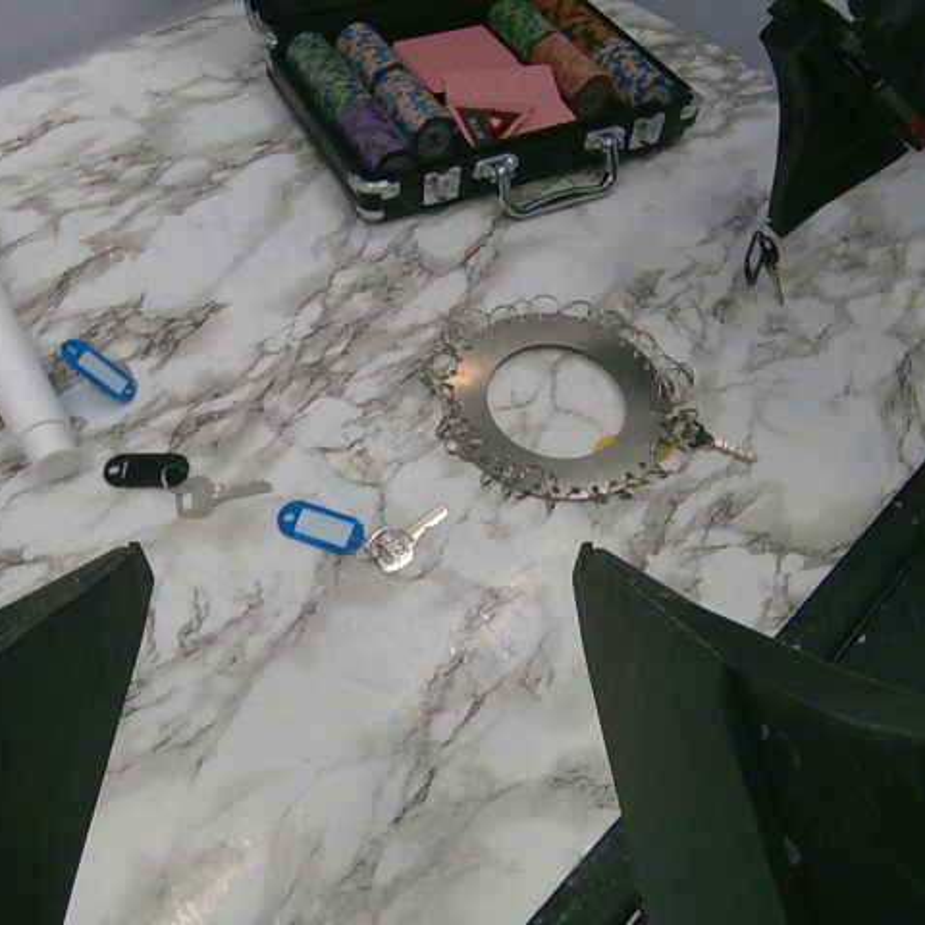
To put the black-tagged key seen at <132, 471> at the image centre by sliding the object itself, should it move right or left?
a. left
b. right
b

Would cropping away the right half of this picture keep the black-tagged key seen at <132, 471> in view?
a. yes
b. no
a

